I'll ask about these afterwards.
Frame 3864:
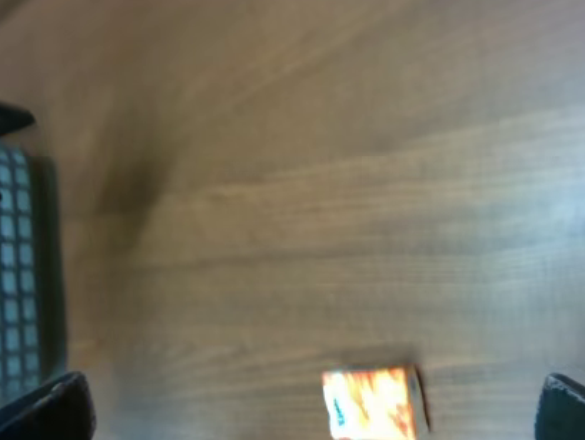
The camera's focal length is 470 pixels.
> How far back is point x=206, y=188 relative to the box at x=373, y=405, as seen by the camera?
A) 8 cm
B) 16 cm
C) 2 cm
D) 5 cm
B)
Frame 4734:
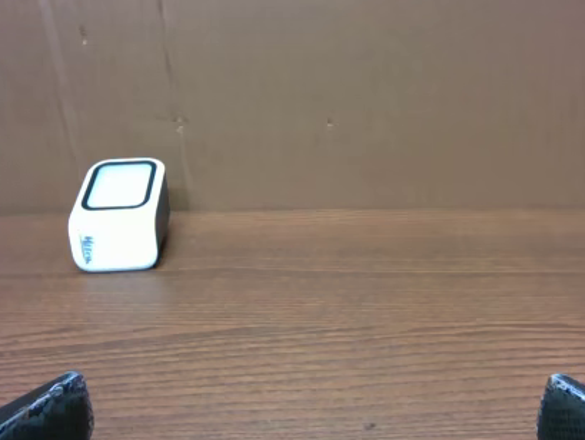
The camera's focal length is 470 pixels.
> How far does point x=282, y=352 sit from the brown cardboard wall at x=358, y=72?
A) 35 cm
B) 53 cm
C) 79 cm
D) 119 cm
A)
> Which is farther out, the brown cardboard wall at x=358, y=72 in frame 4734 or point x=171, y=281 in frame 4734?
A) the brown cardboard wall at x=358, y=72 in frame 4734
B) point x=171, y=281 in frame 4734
A)
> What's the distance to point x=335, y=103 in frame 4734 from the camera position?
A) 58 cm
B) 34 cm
A)
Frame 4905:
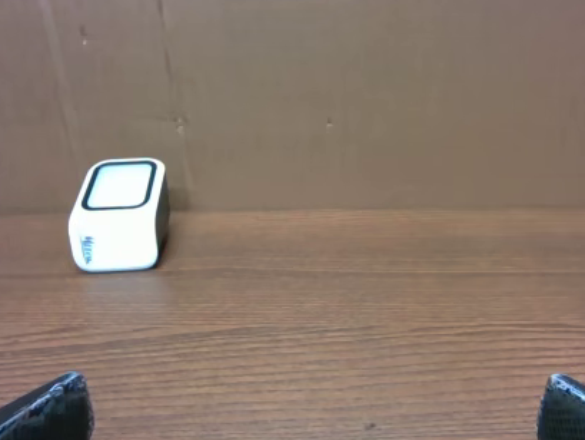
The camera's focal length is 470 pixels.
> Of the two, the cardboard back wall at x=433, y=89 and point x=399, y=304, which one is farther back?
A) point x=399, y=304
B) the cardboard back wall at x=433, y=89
B)
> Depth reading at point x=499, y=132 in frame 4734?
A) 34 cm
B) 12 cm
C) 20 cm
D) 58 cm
D)
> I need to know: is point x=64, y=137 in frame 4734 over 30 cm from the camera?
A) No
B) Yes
B)
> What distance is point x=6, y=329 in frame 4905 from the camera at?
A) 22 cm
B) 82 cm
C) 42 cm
C)
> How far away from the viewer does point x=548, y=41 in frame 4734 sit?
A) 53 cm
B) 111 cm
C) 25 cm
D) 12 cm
A)
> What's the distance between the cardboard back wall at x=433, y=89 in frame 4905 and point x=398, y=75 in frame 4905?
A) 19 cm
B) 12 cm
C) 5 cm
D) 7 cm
C)
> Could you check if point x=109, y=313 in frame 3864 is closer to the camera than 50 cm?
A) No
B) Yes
A)
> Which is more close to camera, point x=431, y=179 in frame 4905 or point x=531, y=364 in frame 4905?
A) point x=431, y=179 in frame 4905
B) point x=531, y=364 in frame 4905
B)
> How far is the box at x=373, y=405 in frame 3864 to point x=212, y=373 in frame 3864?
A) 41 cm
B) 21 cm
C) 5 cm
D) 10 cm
B)
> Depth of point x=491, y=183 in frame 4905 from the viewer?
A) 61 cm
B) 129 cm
A)
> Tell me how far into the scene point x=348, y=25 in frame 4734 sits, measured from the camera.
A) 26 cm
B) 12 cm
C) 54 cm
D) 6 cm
C)
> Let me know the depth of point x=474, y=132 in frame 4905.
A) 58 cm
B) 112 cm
A)
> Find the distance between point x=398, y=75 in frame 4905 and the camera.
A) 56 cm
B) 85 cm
A)
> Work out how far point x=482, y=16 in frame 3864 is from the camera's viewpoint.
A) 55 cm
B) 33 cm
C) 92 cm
B)
